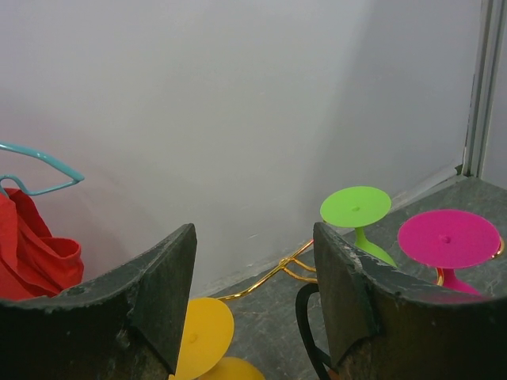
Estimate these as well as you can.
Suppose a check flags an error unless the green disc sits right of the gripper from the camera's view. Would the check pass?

yes

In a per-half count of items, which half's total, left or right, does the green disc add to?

right

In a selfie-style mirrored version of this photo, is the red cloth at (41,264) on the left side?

no

